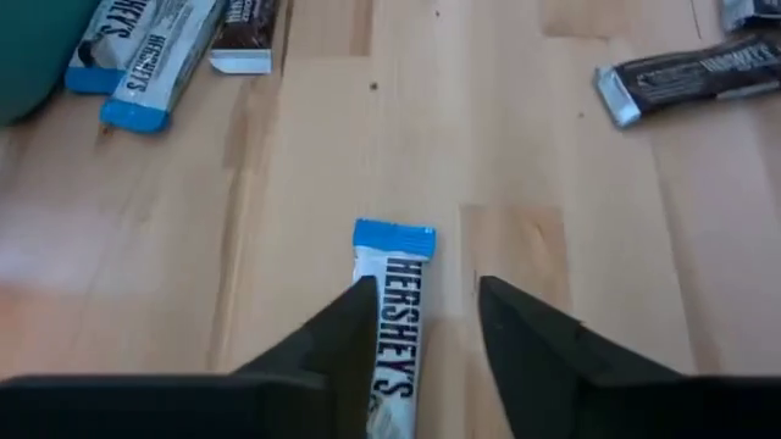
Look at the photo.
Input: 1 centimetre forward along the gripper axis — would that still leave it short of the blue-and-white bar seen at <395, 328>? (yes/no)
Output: yes
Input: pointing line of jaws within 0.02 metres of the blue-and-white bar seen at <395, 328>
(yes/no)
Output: no
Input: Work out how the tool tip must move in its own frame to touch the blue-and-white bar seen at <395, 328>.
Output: 0.009 metres to the left; 0.032 metres down; 0.029 metres forward
